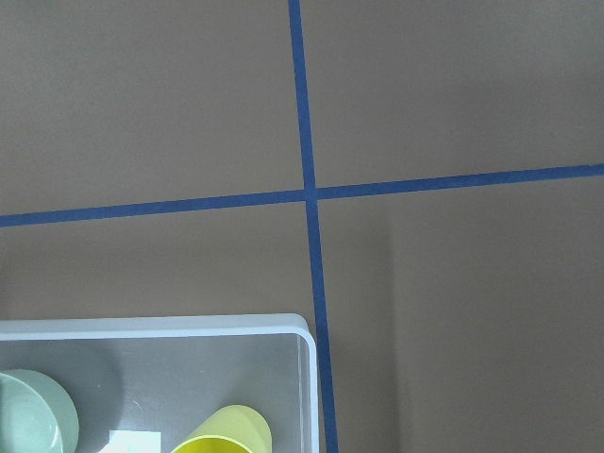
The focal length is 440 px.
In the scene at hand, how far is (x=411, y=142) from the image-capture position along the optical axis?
14.53 inches

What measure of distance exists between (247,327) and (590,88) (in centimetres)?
33.9

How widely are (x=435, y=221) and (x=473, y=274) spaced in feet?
0.176

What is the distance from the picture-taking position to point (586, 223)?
0.361 metres

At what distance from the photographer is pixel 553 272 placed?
1.185ft

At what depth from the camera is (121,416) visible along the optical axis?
37.3cm

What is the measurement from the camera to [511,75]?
1.203ft

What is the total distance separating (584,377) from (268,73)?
365mm

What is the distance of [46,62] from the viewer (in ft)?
1.261

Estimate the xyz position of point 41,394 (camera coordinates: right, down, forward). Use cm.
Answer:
(-20.1, 12.8, 33.7)

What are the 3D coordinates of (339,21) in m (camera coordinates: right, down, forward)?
(0.031, -0.177, 0.374)

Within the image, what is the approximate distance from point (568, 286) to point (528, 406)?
0.104 m

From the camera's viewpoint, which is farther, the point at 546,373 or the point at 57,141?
the point at 57,141

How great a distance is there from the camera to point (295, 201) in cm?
37.2

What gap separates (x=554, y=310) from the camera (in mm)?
360

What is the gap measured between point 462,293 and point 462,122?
0.143 m

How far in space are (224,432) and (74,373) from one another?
0.169 metres

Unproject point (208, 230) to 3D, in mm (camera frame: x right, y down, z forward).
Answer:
(-81, 1, 375)

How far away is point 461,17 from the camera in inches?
14.56
